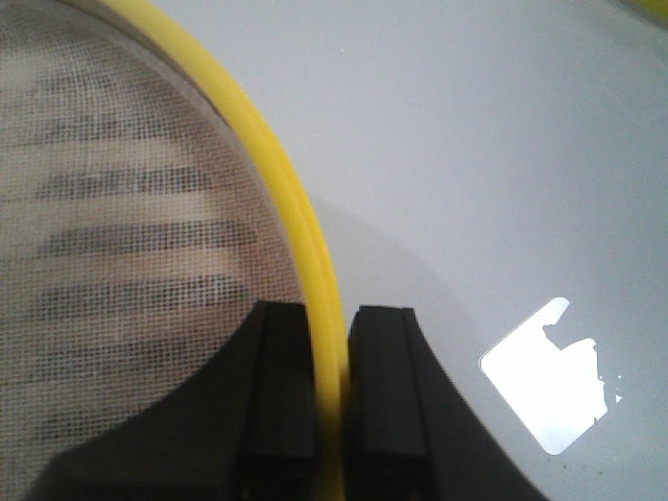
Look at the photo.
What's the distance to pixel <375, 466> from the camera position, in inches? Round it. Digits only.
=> 3
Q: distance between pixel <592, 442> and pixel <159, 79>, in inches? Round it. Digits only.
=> 8
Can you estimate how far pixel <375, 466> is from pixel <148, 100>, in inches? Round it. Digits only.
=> 5
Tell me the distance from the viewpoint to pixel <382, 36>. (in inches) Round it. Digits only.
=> 10
